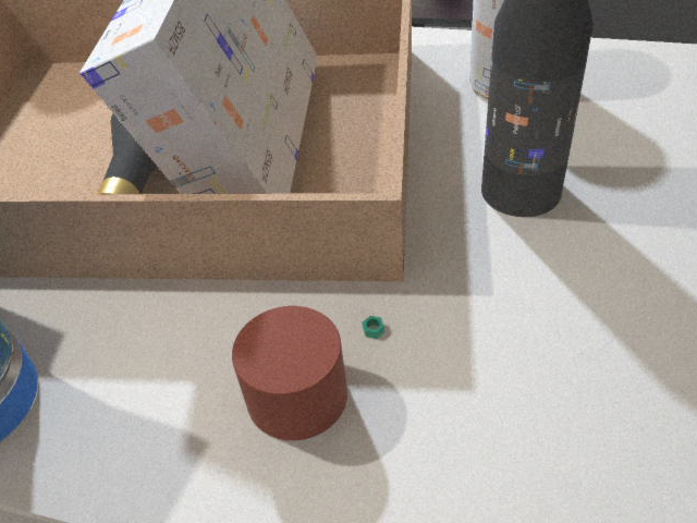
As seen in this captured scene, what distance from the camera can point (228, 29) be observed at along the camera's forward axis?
0.508m

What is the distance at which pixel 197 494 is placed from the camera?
1.311 feet

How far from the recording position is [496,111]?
485 millimetres

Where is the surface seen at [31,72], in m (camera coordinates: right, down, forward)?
(-0.323, -0.192, 0.726)

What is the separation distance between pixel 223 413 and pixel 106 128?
334 millimetres

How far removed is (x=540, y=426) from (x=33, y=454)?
298 millimetres

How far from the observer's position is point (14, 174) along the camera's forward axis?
0.610 m

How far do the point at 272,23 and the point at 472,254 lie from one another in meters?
0.252

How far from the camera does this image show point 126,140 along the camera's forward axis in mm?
551

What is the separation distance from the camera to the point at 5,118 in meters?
0.671

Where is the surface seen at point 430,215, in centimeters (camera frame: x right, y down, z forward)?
(6.2, -3.5, 54.1)

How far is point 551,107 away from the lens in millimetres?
463

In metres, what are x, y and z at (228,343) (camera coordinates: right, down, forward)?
(-0.079, 0.054, 0.471)

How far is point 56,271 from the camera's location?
0.520m

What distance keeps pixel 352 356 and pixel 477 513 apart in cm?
12.4

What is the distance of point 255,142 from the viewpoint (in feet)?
1.648
